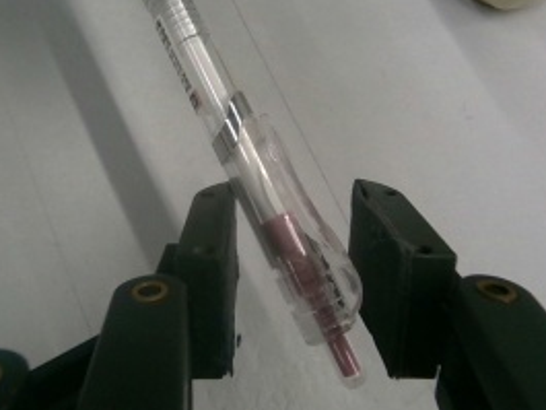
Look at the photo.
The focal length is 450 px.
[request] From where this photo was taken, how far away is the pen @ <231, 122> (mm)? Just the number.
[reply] 83
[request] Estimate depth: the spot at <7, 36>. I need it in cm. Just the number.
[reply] 13.7
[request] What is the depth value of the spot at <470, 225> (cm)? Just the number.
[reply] 18.7
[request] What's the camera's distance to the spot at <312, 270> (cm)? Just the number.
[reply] 8.2
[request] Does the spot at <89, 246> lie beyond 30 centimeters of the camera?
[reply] Nope
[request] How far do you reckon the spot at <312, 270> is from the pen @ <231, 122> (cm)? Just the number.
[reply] 3.1
